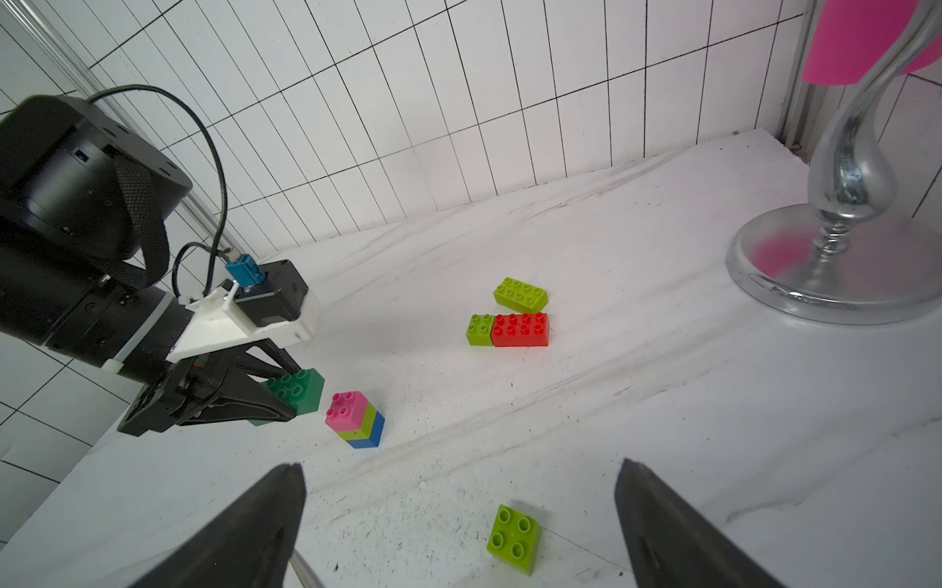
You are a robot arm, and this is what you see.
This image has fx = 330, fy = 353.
In the direction the gripper is pointing, how far off is the red brick seen at (520, 329)? Answer: 26.0 centimetres.
My fingers vs the red brick seen at (520, 329): how far apart, left to right? Answer: 6.8 centimetres right.
How far left/right must the TCP travel to sit in line with the dark green four-stud lego brick seen at (298, 389)? Answer: 14.6 centimetres left.
How far forward along the approach axis does the lime long brick seen at (520, 295) sit relative to the gripper's fingertips? Answer: 31.5 centimetres.
If I'm looking through this camera, how far away is the dark green four-stud lego brick seen at (298, 389)? Answer: 29.6 centimetres.
What offset, measured in the gripper's frame, separates the fingertips from the loose lime square? Answer: 4.0 centimetres right; 17.8 centimetres down; 8.3 centimetres forward.
Do we move right or left to line up with the lime long brick seen at (520, 295)? Answer: Right.
